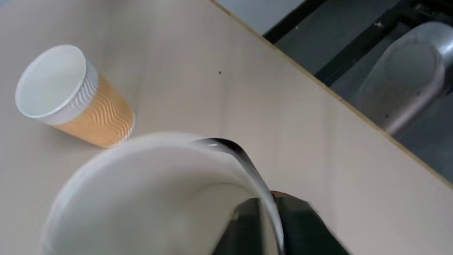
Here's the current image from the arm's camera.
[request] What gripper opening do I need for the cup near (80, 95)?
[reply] About 0.06m.
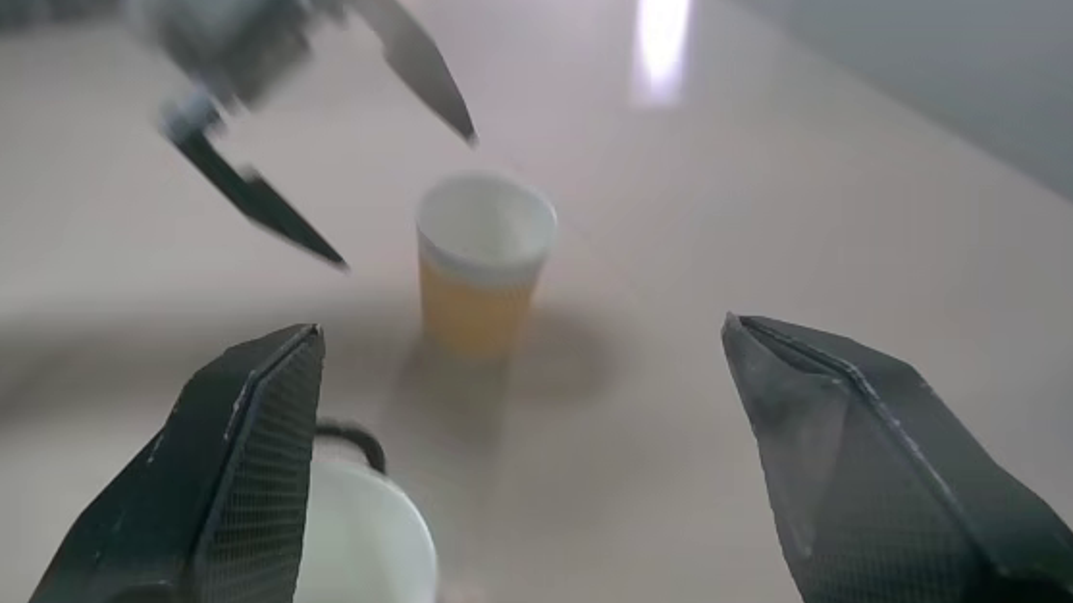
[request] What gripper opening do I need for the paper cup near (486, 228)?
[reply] About 0.06m.
